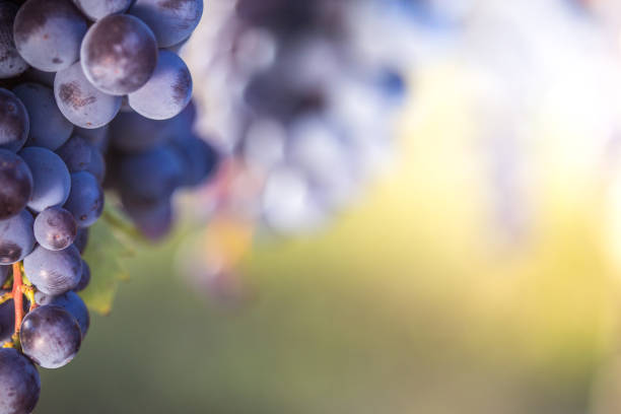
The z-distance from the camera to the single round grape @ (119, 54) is 173mm.
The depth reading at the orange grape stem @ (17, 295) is 188mm.
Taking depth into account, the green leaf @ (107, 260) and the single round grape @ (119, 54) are 73mm apart.
